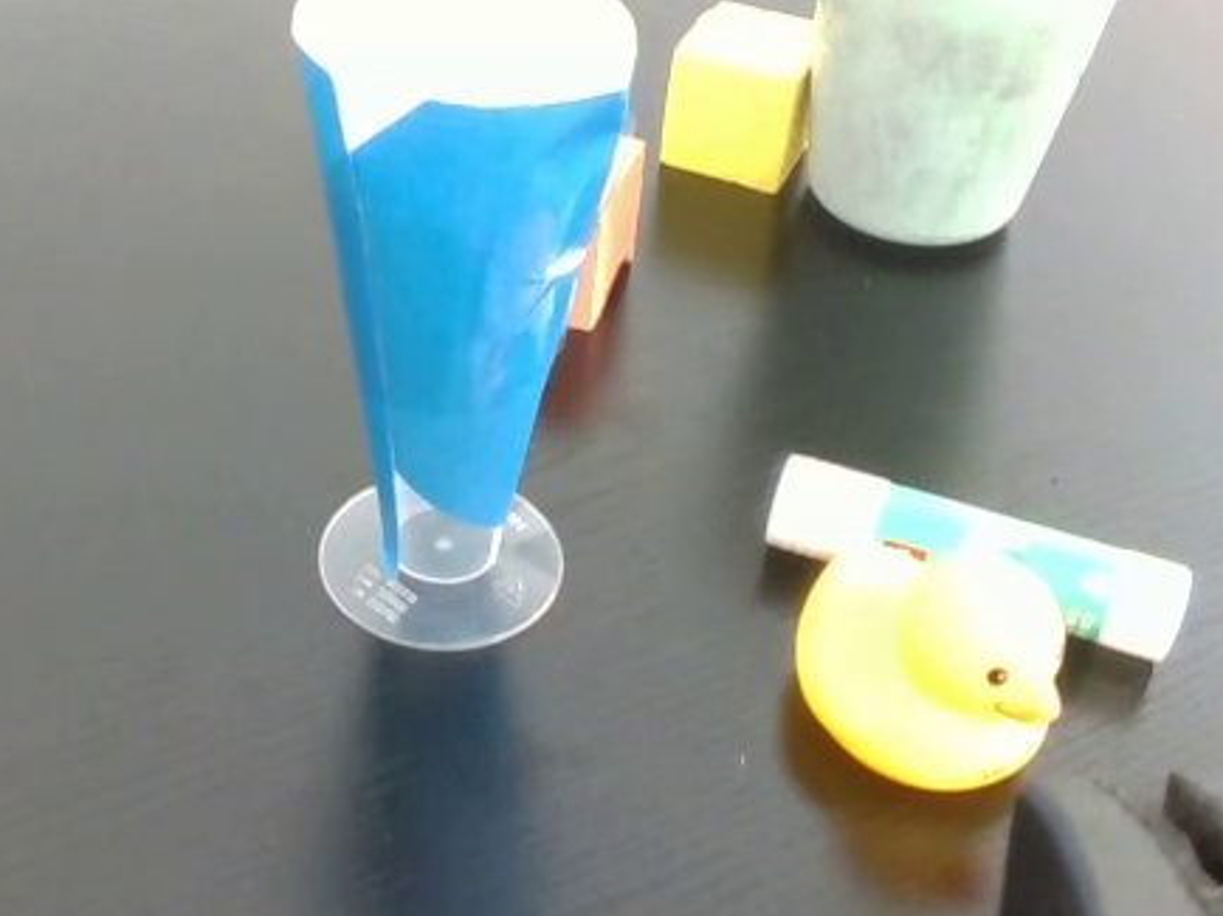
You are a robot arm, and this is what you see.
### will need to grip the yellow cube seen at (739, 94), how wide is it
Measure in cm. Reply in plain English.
Edge to edge, the yellow cube seen at (739, 94) spans 4.1 centimeters.

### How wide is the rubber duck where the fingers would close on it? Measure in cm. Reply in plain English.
The true width of the rubber duck is 5.0 centimeters.

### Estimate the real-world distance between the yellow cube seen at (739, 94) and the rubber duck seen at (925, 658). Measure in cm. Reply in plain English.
The distance of the yellow cube seen at (739, 94) from the rubber duck seen at (925, 658) is about 21.4 centimeters.

